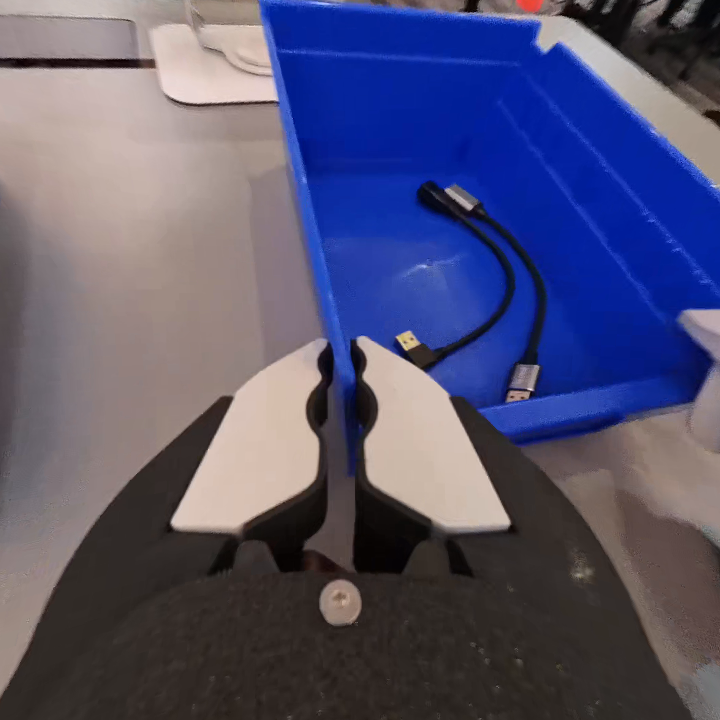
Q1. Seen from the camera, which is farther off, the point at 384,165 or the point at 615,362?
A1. point at 384,165

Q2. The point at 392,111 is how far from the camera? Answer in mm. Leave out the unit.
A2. 291

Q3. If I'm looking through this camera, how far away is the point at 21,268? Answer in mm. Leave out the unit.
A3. 214

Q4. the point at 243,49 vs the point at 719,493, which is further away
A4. point at 243,49

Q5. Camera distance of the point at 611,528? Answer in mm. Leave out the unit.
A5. 194

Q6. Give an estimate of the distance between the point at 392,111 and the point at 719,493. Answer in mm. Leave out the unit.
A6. 355

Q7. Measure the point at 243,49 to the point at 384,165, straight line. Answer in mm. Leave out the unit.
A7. 221

